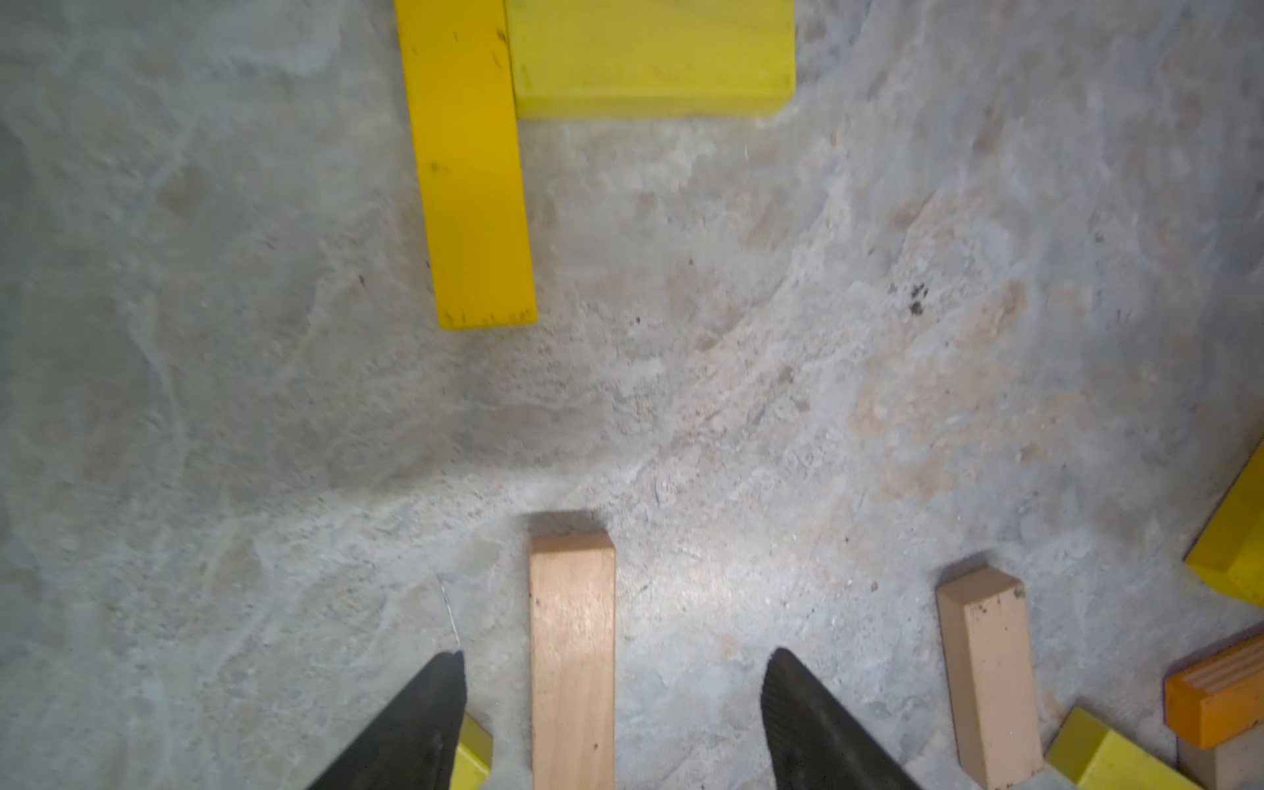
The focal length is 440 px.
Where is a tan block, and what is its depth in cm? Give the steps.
Pixel: (571, 656)
Edge pixels: (530, 660), (615, 660)
Size in pixels = 615 − 530 = 85 px
Physical size ≈ 2.8 cm
Depth = focal length × physical size / size in pixels = 440 × 2.8 / 85 = 14.5 cm
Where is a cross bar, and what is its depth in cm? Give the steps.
Pixel: (648, 61)
Edge pixels: (510, 59), (795, 59)
Size in pixels = 795 − 510 = 285 px
Physical size ≈ 8.7 cm
Depth = focal length × physical size / size in pixels = 440 × 8.7 / 285 = 13.4 cm
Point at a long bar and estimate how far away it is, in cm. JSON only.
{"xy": [472, 165], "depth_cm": 12.6}
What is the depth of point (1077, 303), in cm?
17.8
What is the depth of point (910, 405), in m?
0.17
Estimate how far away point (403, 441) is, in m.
0.14
